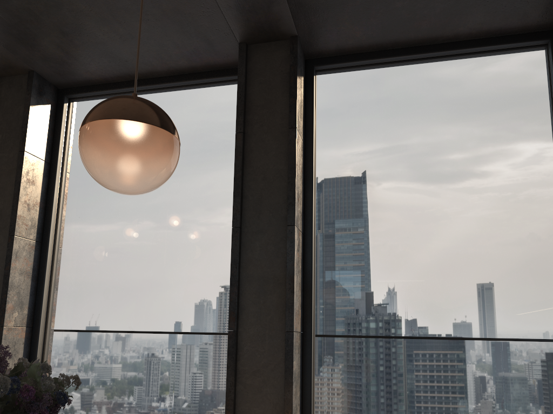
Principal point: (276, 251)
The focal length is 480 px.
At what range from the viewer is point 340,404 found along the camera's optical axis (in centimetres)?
278

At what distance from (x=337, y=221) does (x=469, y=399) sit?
1259 mm

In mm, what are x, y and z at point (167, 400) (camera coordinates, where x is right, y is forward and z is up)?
(-696, 3035, -957)

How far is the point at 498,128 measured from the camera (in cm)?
284

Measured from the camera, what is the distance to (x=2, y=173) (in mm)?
3334

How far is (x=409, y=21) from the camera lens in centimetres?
279

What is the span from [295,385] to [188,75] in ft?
7.36

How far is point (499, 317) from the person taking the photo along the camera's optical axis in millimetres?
2658

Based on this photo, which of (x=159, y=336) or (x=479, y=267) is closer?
(x=479, y=267)

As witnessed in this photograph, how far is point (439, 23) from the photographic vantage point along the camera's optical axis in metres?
2.80

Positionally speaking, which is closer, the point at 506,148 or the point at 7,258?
the point at 506,148

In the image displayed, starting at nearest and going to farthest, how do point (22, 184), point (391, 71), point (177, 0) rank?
point (177, 0)
point (391, 71)
point (22, 184)

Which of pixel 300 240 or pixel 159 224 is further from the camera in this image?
pixel 159 224

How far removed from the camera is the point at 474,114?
2889 mm

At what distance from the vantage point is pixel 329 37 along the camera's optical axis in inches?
116

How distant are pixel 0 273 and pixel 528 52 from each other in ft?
11.9

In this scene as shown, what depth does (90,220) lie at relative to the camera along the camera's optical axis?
11.2 ft

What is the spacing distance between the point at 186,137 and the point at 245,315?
1.39m

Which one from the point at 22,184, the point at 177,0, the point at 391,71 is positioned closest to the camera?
the point at 177,0

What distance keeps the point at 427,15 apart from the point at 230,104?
4.44 feet

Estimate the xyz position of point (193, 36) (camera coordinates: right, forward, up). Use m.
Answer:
(-0.52, 2.97, 1.34)

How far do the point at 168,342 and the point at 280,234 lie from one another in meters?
1.06

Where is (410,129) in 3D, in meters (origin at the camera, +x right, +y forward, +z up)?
(0.83, 2.97, 0.75)
